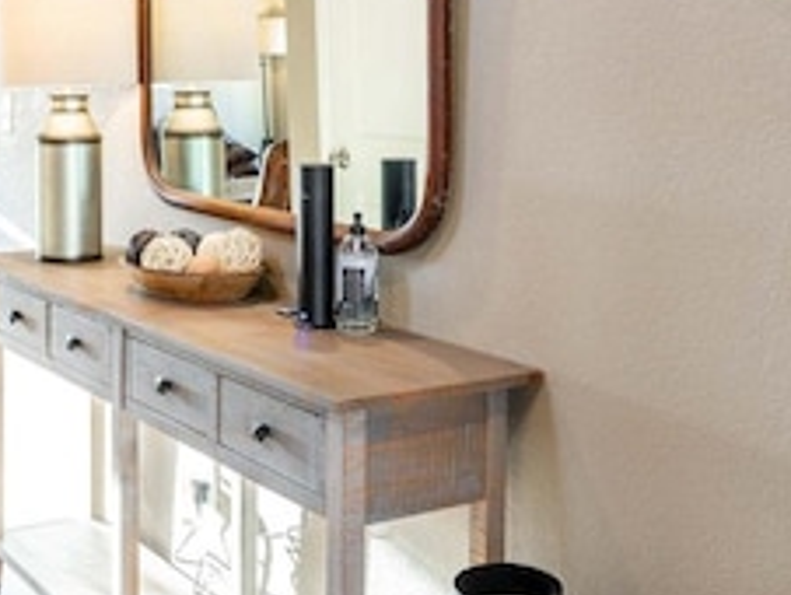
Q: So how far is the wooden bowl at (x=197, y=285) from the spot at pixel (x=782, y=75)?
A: 140 centimetres
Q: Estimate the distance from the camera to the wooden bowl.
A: 335 centimetres
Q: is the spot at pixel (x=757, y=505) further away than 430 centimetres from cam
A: no
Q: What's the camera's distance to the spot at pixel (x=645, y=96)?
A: 253 centimetres
